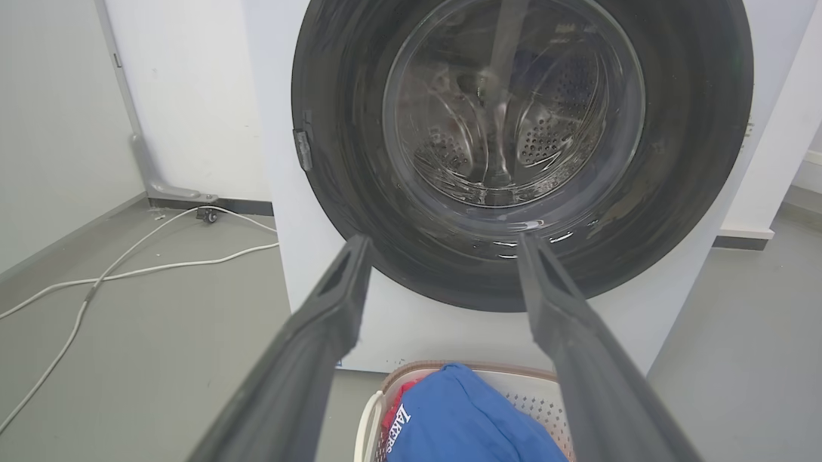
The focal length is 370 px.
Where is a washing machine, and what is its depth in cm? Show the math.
Position in the image: (504, 98)
Edges: (267, 166), (745, 166)
Size in pixels = 745 - 267 = 478 px
Actual size ≈ 59.5 cm
Depth = focal length * actual size / size in pixels = 370 * 59.5 / 478 = 46.1 cm
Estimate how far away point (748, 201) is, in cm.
110.8
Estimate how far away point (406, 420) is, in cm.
47.6
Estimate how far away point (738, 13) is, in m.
0.33
